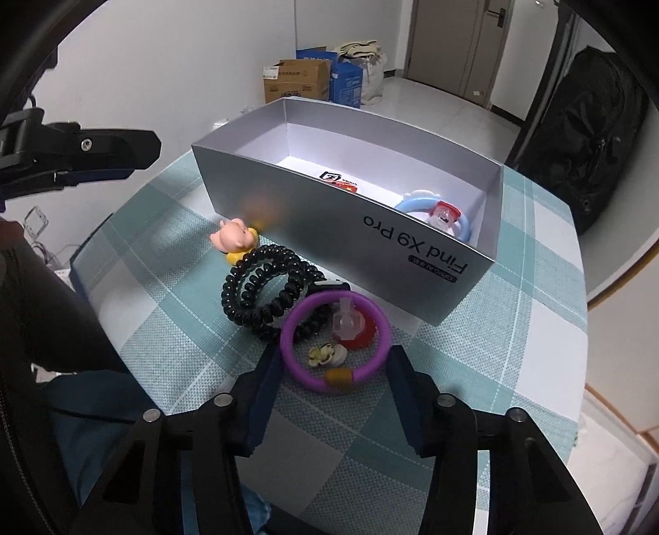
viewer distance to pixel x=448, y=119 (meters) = 1.264
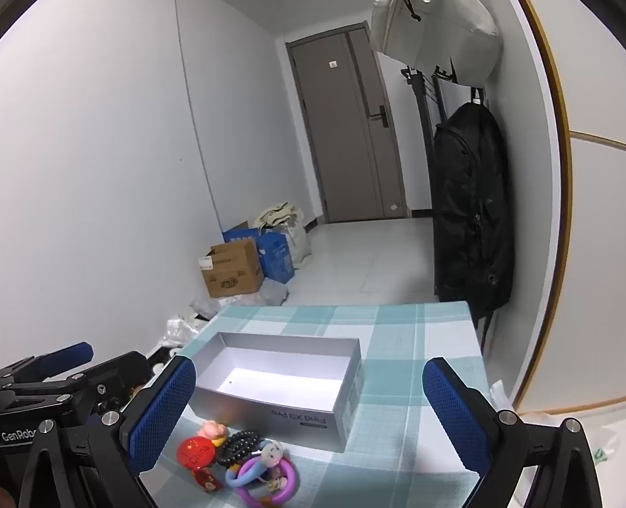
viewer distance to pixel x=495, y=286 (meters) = 0.427
